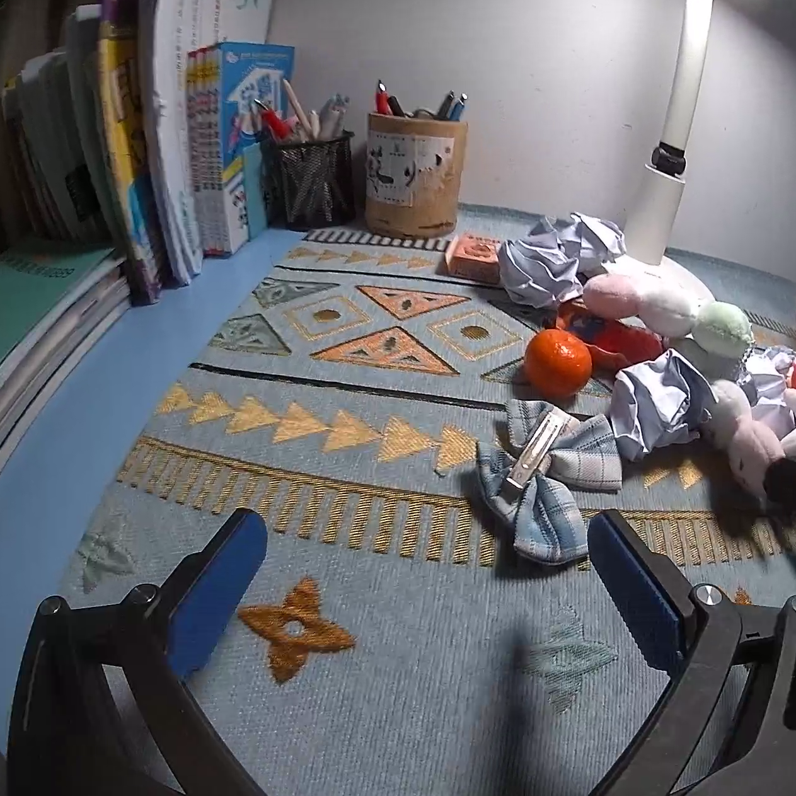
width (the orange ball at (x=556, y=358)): 0.037 metres
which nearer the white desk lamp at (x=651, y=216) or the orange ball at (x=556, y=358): The orange ball
